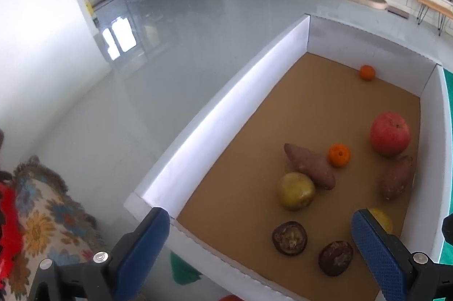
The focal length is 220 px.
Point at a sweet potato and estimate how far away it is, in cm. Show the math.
Location: (307, 162)
Edges: (284, 144), (335, 181)
Size in the image = sqrt((335 - 284)^2 + (181 - 144)^2) = 63 px
True size ≈ 8.3 cm
Distance = focal length * true size / size in the image = 220 * 8.3 / 63 = 29.0 cm
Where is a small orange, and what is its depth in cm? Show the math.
Location: (339, 154)
Edges: (339, 143), (339, 167)
Size in the image = 167 - 143 = 24 px
True size ≈ 3.2 cm
Distance = focal length * true size / size in the image = 220 * 3.2 / 24 = 29.3 cm
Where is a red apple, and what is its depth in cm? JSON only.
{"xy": [389, 136], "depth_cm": 27.5}
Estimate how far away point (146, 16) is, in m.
2.069
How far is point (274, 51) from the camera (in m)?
0.324
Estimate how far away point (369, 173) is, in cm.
28.9
